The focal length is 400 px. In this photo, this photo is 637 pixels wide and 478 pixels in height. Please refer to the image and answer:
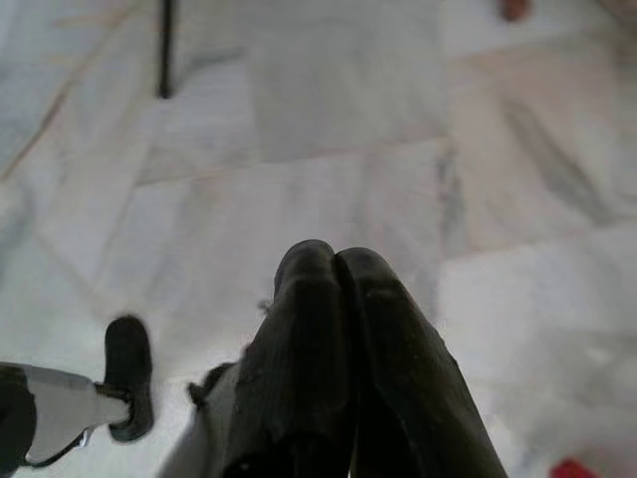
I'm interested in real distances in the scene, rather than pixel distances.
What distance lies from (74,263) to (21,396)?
1.183ft

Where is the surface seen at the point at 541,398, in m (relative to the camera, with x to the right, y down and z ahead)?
(0.365, 0.267, 0.634)

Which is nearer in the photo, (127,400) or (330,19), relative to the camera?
(127,400)

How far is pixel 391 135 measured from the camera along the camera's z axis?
2.189ft

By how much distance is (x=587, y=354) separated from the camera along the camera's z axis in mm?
634

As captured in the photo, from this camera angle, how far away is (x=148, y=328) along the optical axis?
2.170 ft

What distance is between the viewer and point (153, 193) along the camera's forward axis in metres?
0.674

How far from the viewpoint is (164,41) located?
0.585 metres

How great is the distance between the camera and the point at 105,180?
678 mm

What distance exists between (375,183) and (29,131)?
1.981ft

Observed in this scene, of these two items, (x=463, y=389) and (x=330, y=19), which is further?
(x=330, y=19)

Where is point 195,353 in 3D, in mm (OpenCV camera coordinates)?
(-197, 198, 656)

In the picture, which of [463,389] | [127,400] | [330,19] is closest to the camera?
[463,389]

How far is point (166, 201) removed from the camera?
672 millimetres

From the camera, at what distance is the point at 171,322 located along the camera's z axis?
0.661 metres

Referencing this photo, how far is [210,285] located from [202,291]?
0.017 meters

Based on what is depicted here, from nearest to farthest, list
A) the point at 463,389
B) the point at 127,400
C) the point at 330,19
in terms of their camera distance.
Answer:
the point at 463,389 → the point at 127,400 → the point at 330,19

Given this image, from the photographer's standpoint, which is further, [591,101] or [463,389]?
[591,101]

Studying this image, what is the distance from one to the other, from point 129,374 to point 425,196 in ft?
1.822

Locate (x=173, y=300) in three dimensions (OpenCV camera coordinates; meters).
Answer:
(-0.235, 0.112, 0.663)

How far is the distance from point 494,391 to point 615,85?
26.30 inches

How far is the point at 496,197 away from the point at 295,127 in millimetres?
354

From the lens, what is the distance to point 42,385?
392mm
